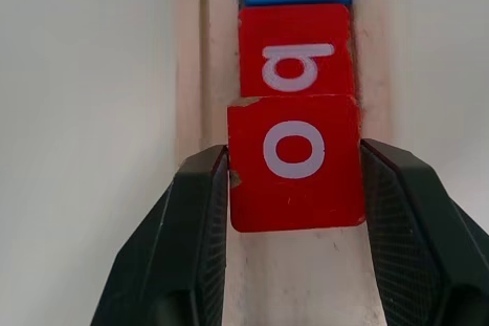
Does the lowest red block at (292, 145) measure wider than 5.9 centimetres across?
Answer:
No.
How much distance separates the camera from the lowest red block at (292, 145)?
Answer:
97 millimetres.
